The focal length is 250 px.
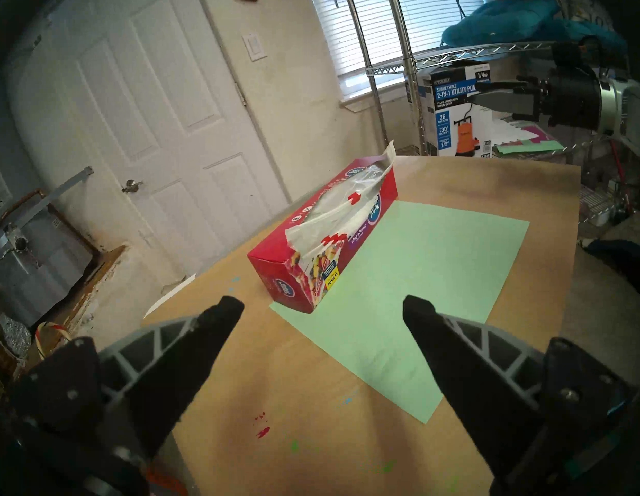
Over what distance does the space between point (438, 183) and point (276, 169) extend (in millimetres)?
951

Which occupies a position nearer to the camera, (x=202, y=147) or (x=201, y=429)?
(x=201, y=429)

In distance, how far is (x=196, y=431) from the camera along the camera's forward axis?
20.5cm

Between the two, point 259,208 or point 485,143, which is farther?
point 259,208

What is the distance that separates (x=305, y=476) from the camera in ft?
0.511

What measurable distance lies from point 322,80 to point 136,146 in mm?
957

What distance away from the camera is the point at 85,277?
3.719 feet

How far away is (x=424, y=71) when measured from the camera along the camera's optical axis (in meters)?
0.663

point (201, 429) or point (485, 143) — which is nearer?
point (201, 429)

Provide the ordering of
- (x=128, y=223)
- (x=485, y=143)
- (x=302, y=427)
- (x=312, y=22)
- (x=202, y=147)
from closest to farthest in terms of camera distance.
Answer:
(x=302, y=427), (x=485, y=143), (x=312, y=22), (x=202, y=147), (x=128, y=223)

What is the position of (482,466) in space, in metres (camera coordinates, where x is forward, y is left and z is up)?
(0.127, -0.105, -0.142)

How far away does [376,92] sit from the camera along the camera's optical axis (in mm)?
977

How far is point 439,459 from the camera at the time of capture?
0.465 ft

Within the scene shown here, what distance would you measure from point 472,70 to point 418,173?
472 millimetres

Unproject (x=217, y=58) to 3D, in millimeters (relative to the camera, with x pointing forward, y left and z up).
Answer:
(942, 439, 807)

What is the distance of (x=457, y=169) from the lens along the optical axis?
0.453 m

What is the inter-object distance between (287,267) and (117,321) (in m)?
1.370

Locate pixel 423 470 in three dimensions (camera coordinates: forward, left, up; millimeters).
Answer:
(139, -68, -147)

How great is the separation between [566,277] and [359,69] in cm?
118.9

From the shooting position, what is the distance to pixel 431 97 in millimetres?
684

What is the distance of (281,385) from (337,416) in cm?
6.1

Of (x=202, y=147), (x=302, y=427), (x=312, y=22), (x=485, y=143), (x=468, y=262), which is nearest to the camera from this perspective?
(x=302, y=427)

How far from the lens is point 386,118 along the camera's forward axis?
1083 mm
